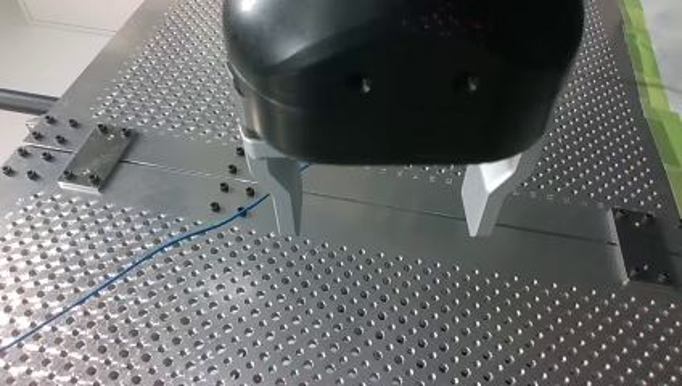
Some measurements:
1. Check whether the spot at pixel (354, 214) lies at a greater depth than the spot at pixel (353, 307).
yes
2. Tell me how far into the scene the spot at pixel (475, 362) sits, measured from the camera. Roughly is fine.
18 inches
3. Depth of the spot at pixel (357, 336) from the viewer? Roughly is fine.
18 inches
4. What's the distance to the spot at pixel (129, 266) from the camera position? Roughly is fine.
19 inches
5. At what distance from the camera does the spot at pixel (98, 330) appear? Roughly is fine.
17 inches
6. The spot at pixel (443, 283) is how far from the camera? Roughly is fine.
20 inches
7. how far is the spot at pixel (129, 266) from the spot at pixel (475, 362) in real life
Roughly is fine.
14 inches
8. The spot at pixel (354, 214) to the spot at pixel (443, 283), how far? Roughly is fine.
5 inches
